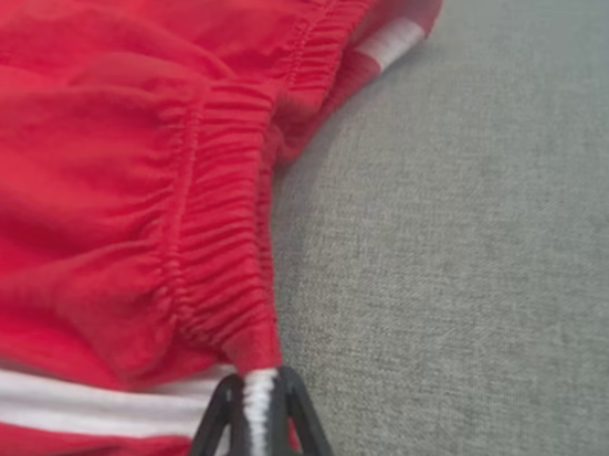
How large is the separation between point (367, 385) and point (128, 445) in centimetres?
5.3

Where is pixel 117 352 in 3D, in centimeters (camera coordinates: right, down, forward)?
(-4.2, 2.8, 11.6)

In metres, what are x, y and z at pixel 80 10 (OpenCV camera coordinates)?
(-0.082, -0.079, 0.209)

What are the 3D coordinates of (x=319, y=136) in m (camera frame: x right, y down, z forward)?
(0.004, -0.028, 0.179)

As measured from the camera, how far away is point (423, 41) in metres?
0.22

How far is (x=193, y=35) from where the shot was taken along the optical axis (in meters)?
0.19

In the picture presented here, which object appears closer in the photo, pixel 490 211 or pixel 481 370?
pixel 481 370

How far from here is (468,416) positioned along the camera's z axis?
11.1cm

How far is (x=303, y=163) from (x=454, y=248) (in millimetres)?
53

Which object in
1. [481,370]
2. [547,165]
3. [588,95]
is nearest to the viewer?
[481,370]

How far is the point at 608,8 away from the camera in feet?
0.76

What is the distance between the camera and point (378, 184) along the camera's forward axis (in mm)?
161

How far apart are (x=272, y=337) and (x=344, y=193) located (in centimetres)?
6.2

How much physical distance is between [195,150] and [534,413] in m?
0.10

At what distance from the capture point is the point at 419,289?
13.4 cm

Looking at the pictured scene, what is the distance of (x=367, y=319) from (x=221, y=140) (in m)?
0.06

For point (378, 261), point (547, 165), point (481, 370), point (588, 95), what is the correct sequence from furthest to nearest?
point (588, 95)
point (547, 165)
point (378, 261)
point (481, 370)

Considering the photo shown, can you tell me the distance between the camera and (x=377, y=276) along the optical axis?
13.7 centimetres

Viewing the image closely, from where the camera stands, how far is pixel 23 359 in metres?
0.12

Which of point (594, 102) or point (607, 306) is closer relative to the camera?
point (607, 306)

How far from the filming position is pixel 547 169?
161 mm

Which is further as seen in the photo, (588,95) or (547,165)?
(588,95)

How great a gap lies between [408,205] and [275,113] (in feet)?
0.15
